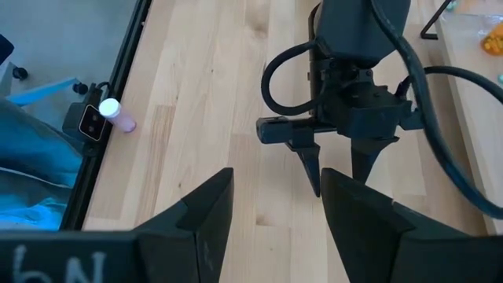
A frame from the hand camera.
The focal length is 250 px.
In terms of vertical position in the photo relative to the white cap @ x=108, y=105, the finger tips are further down.
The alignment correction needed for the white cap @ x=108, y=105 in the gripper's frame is 0.200 meters left and 0.022 meters down.
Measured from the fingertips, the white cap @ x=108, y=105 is 0.312 meters away.
